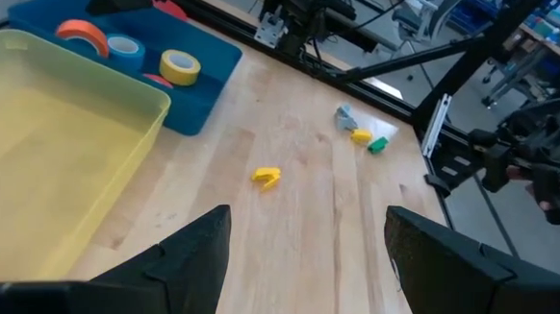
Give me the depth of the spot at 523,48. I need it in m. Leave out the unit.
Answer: 3.751
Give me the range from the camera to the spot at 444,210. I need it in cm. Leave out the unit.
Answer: 57.4
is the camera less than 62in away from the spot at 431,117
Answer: yes
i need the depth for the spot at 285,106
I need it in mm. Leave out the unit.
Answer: 587
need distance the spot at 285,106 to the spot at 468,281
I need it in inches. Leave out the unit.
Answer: 21.1
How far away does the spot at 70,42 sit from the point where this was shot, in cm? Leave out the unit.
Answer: 35.9
